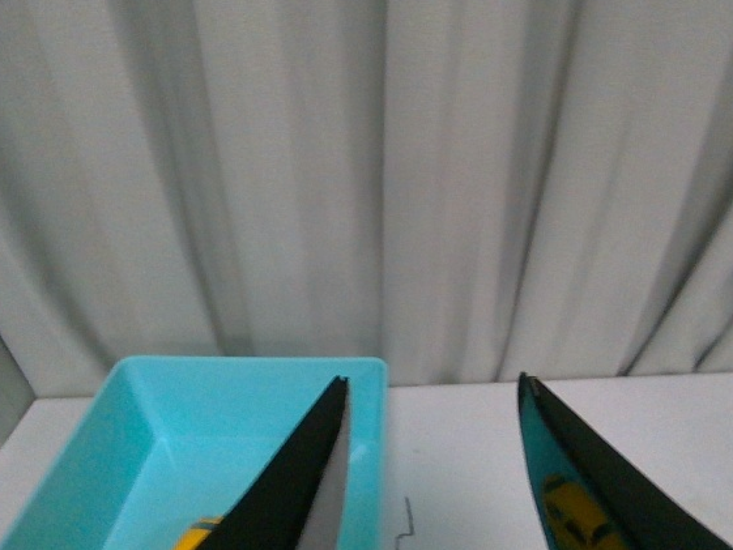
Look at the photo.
Depth to the surface at <729, 239>, please.
Options: 67.7 cm | 42.9 cm | 106.8 cm
Answer: 42.9 cm
Camera distance of the surface at <149, 392>?
Options: 23.1 cm | 46.6 cm
Answer: 46.6 cm
How far does the camera sit from the surface at <103, 192>?
Options: 70.9 cm | 40.2 cm
Answer: 40.2 cm
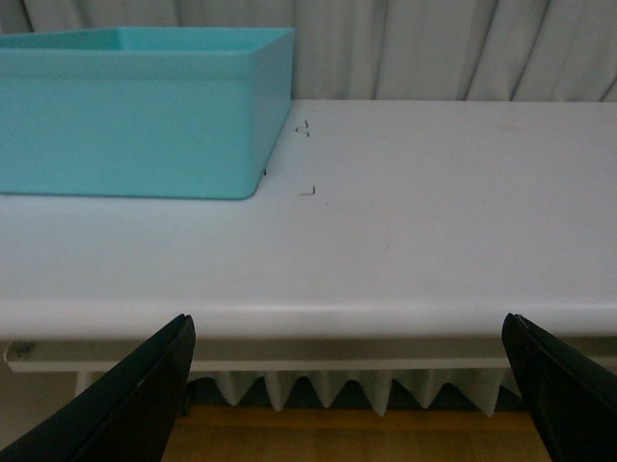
Depth to the surface at <108, 169>, please.
Options: 30.6 cm | 16.9 cm | 55.7 cm
Answer: 30.6 cm
Camera distance of the surface at <422, 323>?
Options: 14.7 cm | 22.3 cm
Answer: 22.3 cm
How far does the camera sit from the surface at <300, 36>?
Options: 110.3 cm | 25.2 cm | 52.8 cm
Answer: 52.8 cm
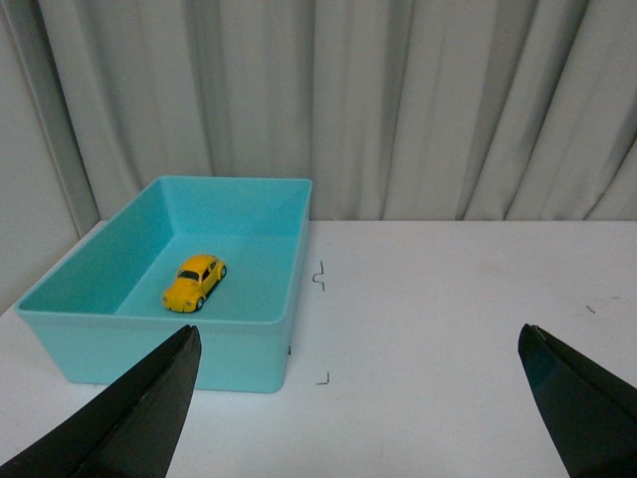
Depth to the surface at <60, 366>, please.
Options: 21.1 cm | 38.2 cm | 6.4 cm | 11.7 cm
Answer: 38.2 cm
Camera distance of the surface at <105, 428>?
Options: 13.0 cm | 6.6 cm
Answer: 6.6 cm
How far does the camera sit from the surface at <537, 187>?
Options: 38.8 cm | 105.4 cm | 63.9 cm
Answer: 63.9 cm
